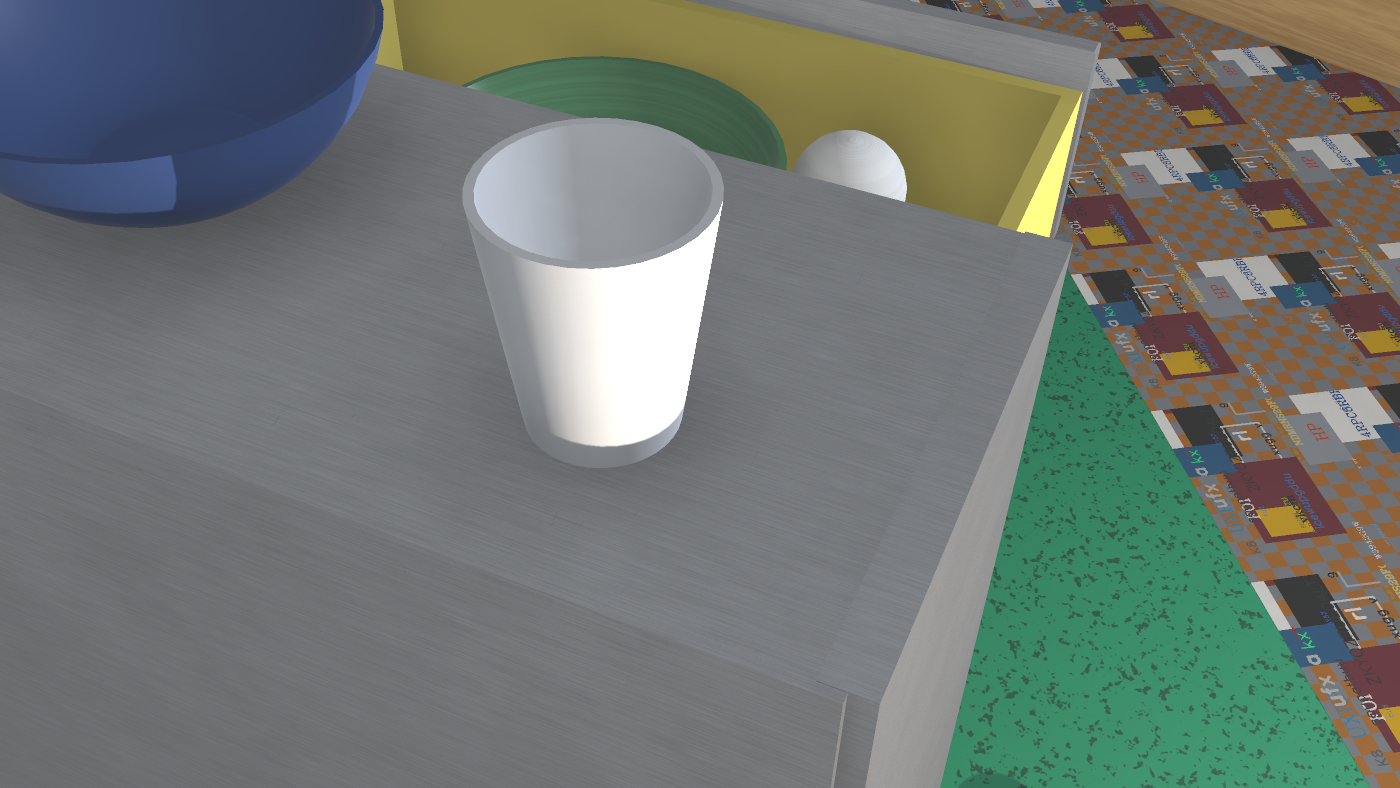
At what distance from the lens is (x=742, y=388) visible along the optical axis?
44.0 centimetres

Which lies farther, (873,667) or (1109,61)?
(1109,61)

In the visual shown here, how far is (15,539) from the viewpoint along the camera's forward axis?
50.0 cm

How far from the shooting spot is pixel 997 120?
667 millimetres

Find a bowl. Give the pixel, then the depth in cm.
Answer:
[172, 101], 54.7 cm

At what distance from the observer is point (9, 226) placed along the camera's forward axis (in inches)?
19.50

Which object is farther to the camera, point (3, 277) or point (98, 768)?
point (98, 768)

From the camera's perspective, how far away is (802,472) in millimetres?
414

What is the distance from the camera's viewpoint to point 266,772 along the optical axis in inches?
21.23

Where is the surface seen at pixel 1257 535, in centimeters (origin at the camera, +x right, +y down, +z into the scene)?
(88.7, 22.5, 224.4)

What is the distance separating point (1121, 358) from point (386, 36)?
2008mm

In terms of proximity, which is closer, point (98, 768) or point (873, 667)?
point (873, 667)

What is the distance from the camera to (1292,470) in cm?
235.1

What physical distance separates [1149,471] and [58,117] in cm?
88.4

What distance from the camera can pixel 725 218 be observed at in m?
0.51

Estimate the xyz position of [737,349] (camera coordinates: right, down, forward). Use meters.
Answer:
(0.012, -0.014, 0.454)

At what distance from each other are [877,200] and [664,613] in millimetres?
204

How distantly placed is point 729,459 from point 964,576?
0.11 meters
